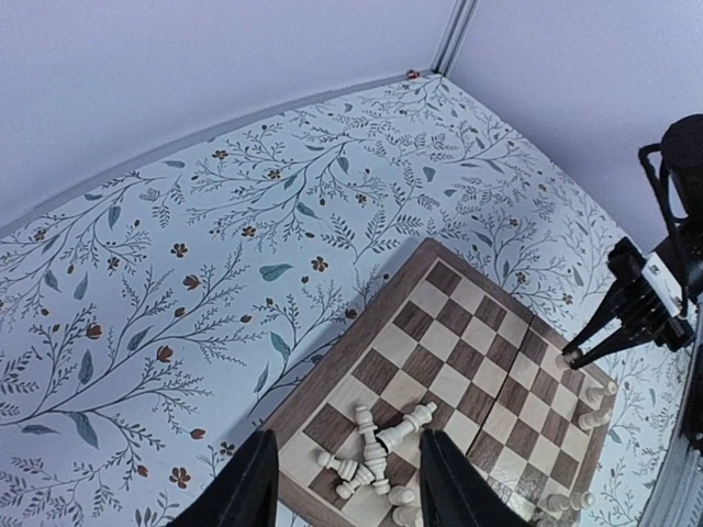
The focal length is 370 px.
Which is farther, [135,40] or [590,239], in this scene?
[590,239]

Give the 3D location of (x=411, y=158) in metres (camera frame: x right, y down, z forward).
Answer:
(0.086, -0.137, 0.499)

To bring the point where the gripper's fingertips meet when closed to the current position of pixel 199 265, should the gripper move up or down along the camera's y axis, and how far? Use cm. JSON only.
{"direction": "up", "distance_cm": 4.5}

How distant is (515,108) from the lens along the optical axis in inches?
25.82

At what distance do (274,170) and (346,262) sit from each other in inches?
5.84

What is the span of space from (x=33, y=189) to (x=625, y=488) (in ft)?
2.511

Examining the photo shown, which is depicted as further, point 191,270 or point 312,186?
point 312,186

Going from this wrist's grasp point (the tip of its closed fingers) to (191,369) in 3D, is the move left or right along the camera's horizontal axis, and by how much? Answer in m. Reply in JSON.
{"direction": "left", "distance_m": 0.132}

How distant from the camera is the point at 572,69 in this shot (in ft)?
1.733

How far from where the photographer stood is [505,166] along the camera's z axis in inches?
21.51

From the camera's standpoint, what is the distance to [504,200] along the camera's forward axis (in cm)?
49.6

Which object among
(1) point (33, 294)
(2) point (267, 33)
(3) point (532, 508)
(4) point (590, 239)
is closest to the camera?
(3) point (532, 508)

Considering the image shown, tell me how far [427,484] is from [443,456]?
1.9 cm

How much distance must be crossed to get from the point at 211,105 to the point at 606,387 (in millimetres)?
572

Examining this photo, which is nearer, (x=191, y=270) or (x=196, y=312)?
(x=196, y=312)

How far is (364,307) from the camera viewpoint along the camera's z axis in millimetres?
355

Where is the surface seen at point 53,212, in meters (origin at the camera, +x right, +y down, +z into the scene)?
(-0.337, -0.052, 0.334)

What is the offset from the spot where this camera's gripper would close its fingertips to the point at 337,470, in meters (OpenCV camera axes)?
(-0.008, 0.099, 0.144)

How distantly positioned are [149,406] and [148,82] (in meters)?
0.345

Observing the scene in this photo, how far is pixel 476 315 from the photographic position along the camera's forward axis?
34.6 cm

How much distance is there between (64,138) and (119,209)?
0.110 metres

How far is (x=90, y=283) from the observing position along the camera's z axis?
0.996 feet

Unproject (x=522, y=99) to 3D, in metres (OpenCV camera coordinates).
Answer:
(0.341, -0.312, 0.637)

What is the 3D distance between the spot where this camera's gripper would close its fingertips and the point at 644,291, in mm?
188

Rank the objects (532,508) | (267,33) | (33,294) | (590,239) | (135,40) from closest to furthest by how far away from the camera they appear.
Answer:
(532,508)
(33,294)
(135,40)
(267,33)
(590,239)

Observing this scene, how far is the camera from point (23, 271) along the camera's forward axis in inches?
11.36

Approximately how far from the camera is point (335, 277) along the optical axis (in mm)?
368
